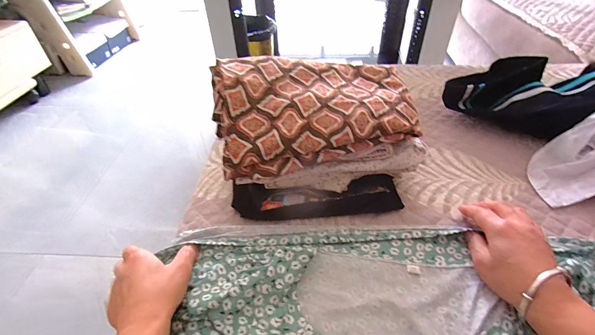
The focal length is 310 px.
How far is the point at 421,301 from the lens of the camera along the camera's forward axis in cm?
32.0

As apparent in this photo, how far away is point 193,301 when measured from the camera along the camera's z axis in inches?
12.53

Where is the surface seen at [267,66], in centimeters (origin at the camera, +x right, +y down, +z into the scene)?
(-4.0, -13.4, 41.4)

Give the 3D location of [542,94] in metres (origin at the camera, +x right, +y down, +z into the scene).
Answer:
(0.398, -0.118, 0.507)

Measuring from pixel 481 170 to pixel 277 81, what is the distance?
0.334 metres

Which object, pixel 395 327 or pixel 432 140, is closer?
pixel 395 327

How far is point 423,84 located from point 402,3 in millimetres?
1197

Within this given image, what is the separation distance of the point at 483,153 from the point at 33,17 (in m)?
2.060

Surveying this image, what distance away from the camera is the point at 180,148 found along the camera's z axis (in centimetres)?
124.1

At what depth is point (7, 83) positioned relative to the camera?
1383 millimetres

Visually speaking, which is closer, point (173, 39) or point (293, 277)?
point (293, 277)

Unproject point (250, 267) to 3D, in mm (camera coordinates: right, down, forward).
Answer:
(-53, 112, 349)

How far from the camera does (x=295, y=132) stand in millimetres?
363

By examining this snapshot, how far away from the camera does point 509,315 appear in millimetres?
311

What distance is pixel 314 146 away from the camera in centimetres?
36.4

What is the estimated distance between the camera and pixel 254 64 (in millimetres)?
411

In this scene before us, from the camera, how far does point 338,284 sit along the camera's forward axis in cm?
33.9

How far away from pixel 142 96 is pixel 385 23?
4.589 feet

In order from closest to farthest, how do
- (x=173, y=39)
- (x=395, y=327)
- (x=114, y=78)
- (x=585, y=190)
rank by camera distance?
(x=395, y=327), (x=585, y=190), (x=114, y=78), (x=173, y=39)

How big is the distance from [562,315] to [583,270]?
0.091 meters

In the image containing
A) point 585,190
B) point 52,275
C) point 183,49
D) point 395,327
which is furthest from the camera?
point 183,49

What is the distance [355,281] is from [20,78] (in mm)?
1822

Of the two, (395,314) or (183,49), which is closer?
(395,314)
